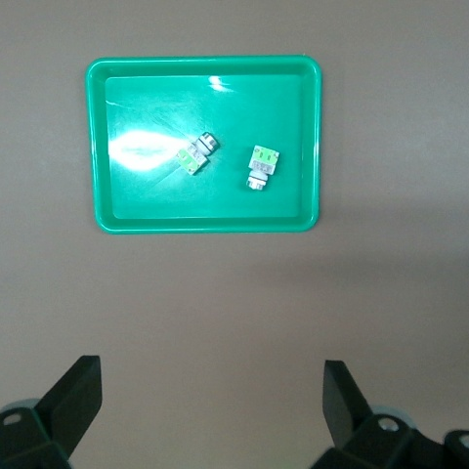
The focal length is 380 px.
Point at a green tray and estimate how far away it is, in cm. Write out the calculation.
Position in the image: (151, 105)
Edges: (92, 146), (318, 143)
Apparent size = √((318 - 92)² + (146 - 143)²) = 226 px
Physical size ≈ 33.3 cm
Distance = focal length · physical size / apparent size = 380 · 33.3 / 226 = 56.0 cm
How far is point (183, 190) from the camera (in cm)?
58.8
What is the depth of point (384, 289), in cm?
61.8
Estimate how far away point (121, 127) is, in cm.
57.1
